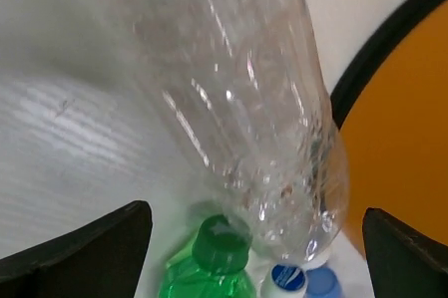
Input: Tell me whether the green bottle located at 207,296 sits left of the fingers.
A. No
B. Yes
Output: B
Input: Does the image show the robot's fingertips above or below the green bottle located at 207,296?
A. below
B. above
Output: B
